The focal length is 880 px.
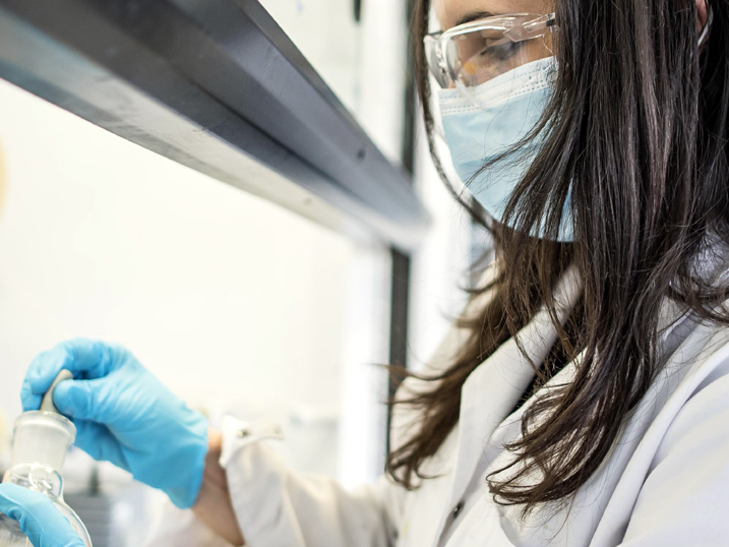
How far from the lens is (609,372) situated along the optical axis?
72 cm

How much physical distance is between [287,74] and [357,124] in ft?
1.14

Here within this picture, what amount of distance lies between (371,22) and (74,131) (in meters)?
0.56

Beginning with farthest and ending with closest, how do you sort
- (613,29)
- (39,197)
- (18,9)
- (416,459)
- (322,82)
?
(39,197), (416,459), (322,82), (613,29), (18,9)

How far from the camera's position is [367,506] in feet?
3.83

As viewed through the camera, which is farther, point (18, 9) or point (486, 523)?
point (486, 523)

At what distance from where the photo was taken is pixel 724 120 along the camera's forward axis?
765 mm

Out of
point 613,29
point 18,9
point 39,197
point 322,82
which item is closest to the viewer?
point 18,9

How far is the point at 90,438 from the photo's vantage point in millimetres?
997

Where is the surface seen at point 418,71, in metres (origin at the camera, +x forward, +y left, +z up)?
(1.08, -0.07, 0.25)

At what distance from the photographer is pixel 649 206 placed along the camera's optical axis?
0.73 meters

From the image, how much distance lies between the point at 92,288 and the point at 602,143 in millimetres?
1099

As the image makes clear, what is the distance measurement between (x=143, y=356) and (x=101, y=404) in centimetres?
64

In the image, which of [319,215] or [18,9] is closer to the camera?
[18,9]

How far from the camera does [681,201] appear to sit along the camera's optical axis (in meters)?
0.75

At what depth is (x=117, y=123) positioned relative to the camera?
604 mm

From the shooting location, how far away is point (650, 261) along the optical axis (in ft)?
2.41

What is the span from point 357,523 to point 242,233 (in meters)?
0.66

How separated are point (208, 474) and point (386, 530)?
25 cm

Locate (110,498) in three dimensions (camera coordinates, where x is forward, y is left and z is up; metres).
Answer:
(1.35, 0.38, -0.34)

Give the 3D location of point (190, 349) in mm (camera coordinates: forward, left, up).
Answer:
(1613, 311, -137)

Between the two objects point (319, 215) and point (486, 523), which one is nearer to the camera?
point (486, 523)

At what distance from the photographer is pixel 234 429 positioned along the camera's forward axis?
42.8 inches
